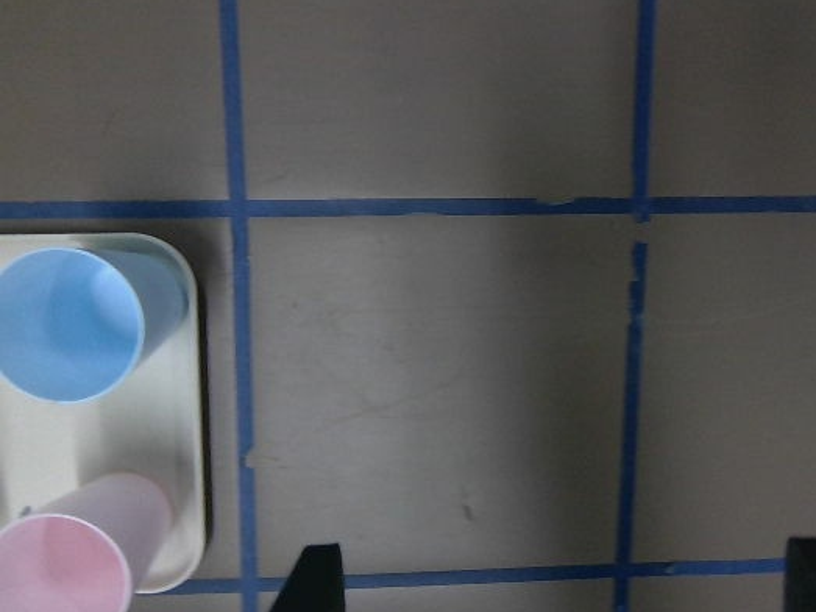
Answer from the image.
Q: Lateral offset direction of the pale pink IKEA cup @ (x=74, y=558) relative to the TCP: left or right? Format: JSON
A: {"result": "left"}
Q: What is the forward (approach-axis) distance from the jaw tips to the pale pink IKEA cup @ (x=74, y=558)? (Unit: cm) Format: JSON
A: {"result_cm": 25.4}
